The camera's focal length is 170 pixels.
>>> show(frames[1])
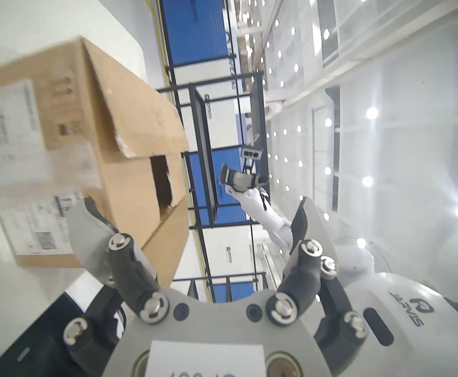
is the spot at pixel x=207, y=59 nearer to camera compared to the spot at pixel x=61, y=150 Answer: Nope.
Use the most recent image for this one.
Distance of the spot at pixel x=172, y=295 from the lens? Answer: Roughly 0.060 meters.
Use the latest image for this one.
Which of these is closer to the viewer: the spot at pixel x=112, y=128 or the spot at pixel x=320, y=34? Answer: The spot at pixel x=112, y=128.
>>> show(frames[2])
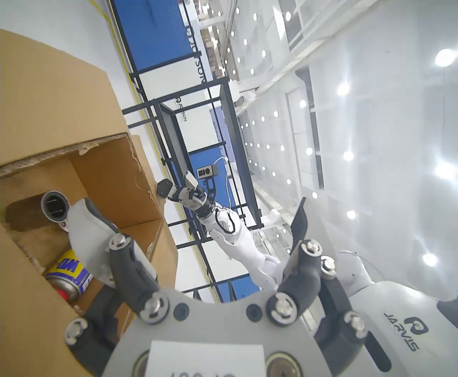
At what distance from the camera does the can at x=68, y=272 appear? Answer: Roughly 0.231 meters.
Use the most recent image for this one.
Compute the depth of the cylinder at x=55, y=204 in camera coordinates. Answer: Roughly 0.250 meters.
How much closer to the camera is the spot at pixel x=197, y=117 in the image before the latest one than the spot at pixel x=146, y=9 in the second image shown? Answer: 1.468 meters.
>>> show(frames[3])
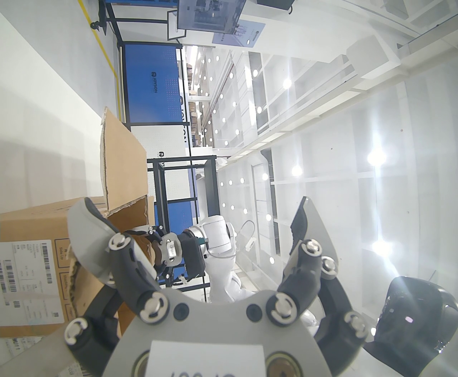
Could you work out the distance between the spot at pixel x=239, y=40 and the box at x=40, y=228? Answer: Roughly 4.219 meters.
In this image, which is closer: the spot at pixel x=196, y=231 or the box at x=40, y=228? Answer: The box at x=40, y=228.
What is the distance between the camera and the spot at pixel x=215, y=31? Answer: Roughly 2.423 meters.
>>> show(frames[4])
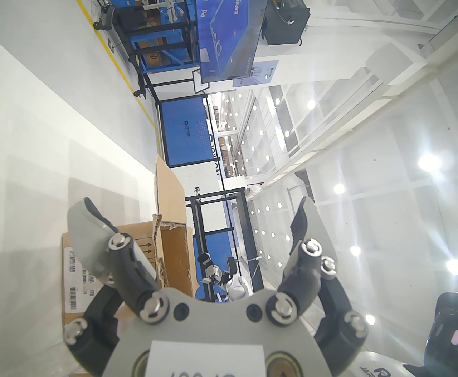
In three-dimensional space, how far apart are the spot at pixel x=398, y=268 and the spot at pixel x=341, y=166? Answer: Roughly 2.975 meters.
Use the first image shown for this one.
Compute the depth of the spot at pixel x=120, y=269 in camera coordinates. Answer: Roughly 0.068 meters.
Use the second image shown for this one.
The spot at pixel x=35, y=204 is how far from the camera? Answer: Roughly 0.231 meters.
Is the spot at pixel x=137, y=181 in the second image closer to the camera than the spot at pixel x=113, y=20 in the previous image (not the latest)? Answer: Yep.
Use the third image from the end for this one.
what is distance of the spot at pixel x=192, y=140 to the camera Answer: Roughly 2.987 meters.
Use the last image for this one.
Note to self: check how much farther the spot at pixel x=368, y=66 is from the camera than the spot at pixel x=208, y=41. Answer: Roughly 1.470 meters.
